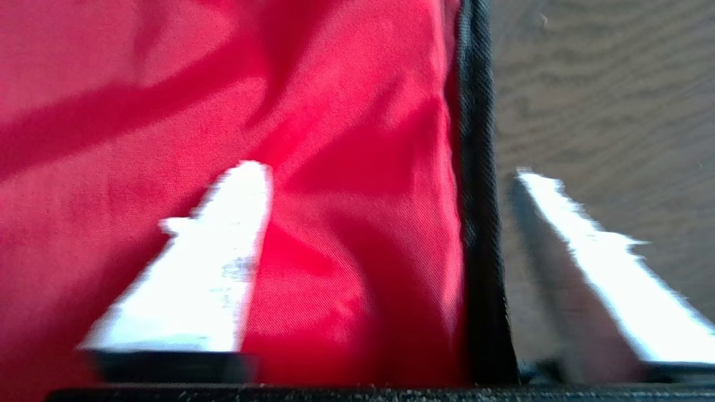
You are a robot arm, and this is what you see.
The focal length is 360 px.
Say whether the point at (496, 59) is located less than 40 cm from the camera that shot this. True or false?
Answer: True.
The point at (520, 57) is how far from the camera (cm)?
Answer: 16.9 cm or so.
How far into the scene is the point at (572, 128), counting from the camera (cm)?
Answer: About 19.7 cm.
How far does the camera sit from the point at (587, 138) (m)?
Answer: Around 0.202 m.
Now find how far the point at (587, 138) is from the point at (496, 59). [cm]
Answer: 7.9 cm
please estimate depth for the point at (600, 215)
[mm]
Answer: Depth: 245 mm.
